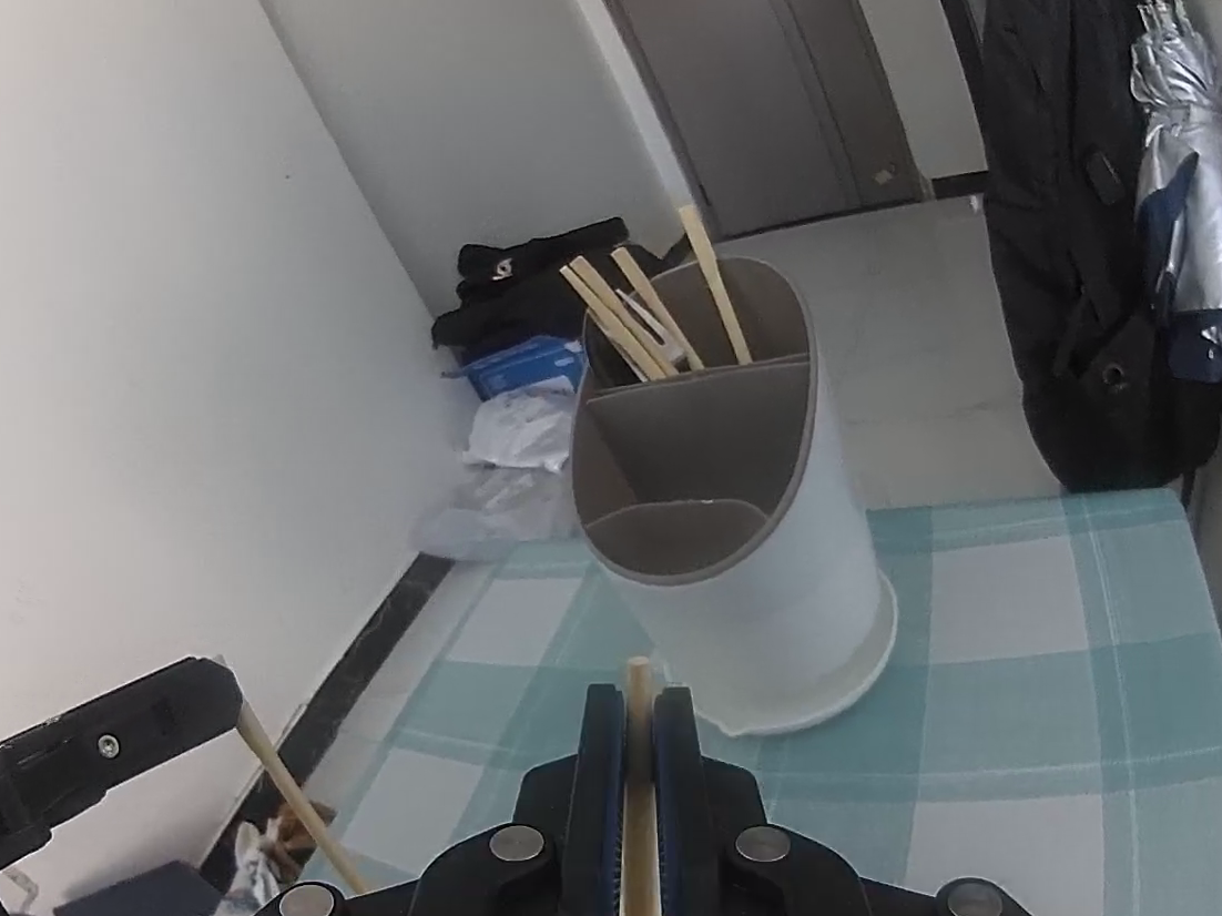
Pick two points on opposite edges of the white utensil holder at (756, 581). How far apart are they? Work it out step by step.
Physical span ≈ 10.3 cm
Edge pixels: (588, 543), (847, 468)
Apparent span = √((847 - 588)² + (543 - 468)²) = 270 px
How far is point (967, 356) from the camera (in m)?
1.231
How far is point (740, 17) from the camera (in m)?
1.878
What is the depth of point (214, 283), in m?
0.943
